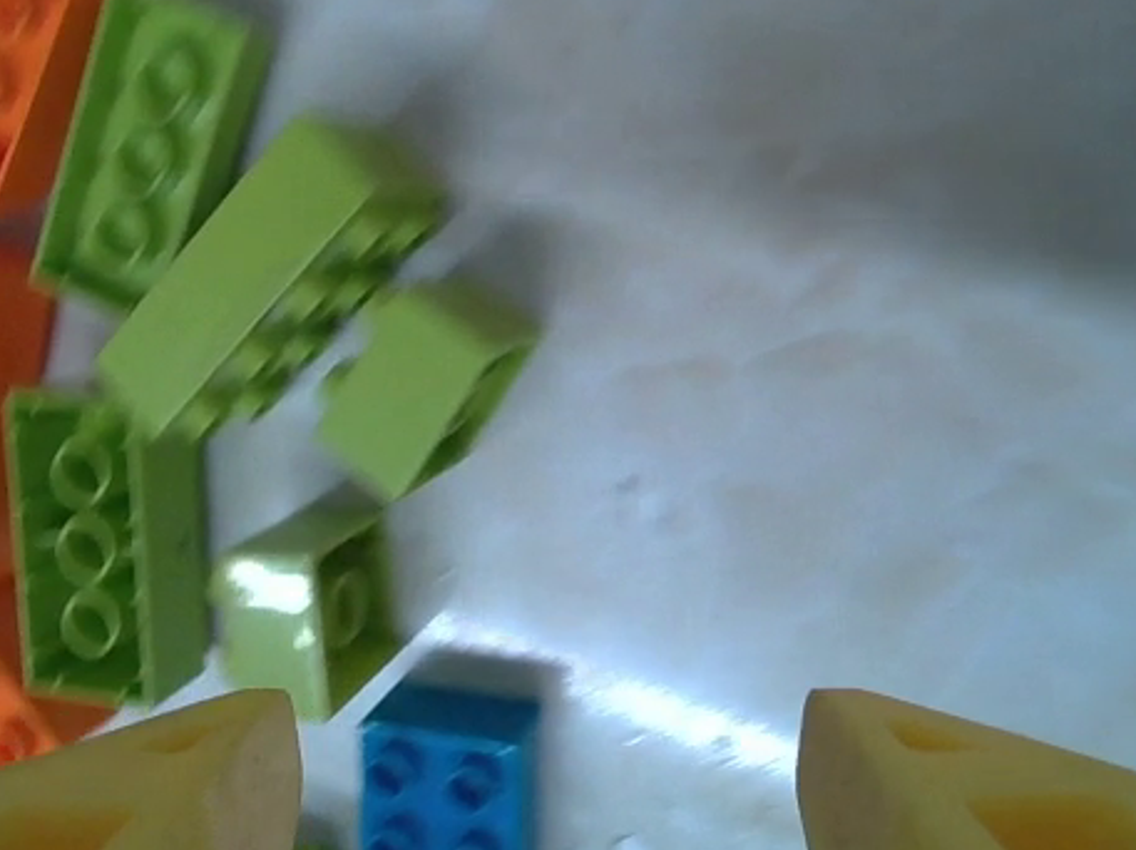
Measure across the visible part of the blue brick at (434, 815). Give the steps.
Physical size ≈ 3.4 cm
Endpoints: (358, 814), (532, 818)
Size in pixels = √((532 − 358)² + (818 − 814)²) = 174 px
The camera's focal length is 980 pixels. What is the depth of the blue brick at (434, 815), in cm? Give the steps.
Depth = focal length × physical size ÷ size in pixels = 980 × 3.4 ÷ 174 = 19.1 cm
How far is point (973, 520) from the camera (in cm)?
16.9
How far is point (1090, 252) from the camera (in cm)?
15.8
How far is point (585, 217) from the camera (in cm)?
18.1
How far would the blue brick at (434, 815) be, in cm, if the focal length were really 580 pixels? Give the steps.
Depth = focal length × physical size ÷ size in pixels = 580 × 3.4 ÷ 174 = 11.3 cm
